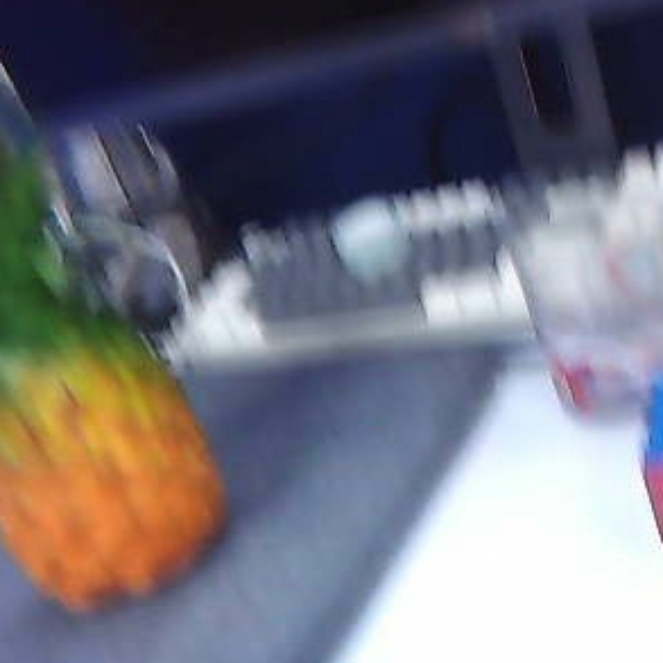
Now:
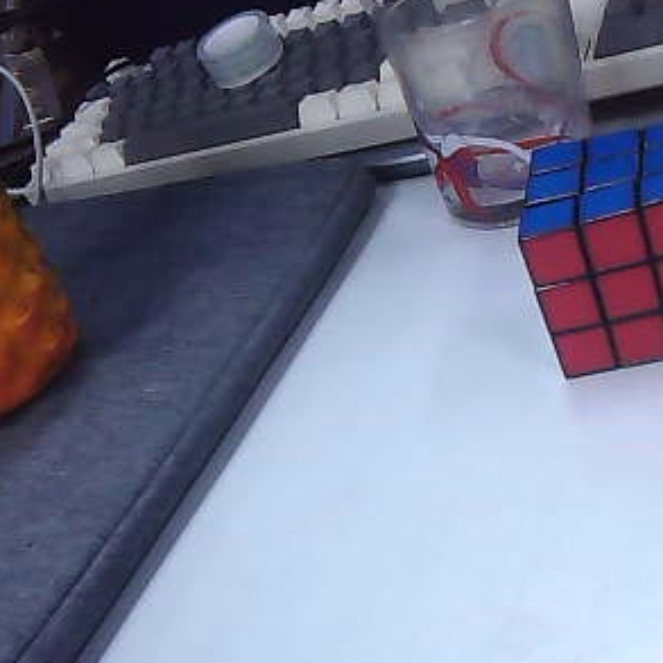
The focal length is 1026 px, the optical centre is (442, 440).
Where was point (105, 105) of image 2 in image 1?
[247, 282]
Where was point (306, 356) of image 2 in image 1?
[430, 537]
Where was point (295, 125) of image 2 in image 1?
[422, 316]
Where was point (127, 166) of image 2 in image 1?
[265, 337]
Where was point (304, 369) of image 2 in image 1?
[428, 551]
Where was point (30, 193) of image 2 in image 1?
[176, 356]
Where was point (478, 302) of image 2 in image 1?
[590, 497]
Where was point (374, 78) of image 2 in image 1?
[495, 277]
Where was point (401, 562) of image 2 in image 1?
out of view
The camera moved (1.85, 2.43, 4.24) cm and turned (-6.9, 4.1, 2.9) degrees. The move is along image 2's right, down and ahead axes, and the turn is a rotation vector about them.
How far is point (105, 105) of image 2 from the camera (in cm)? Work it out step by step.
In image 1: (247, 282)
Lens distortion: small
With the camera's turn undone = (247, 282) rotated by (6.9, -4.1, -2.9) degrees = (152, 161)
Parallax in y = 161 - 105 = 56 px
Pixels from centre = 161 - 440 = -279 px
Depth = (focal length * move down - pixels from centre * move ahead) / parallax = (1026 * 2.43 - (-279) * 4.24) / 56 = (2493.18 - (-1182.96)) / 56 = 3676.14 / 56 = 65.6 cm
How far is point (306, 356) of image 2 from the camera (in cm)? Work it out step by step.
In image 1: (430, 537)
Lens distortion: small
With the camera's turn undone = (430, 537) rotated by (6.9, -4.1, -2.9) degrees = (358, 416)
Parallax in y = 416 - 356 = 60 px
Pixels from centre = 416 - 440 = -24 px
Depth = (focal length * move down - pixels from centre * move ahead) / parallax = (1026 * 2.43 - (-24) * 4.24) / 60 = (2493.18 - (-101.76)) / 60 = 2594.94 / 60 = 43.2 cm
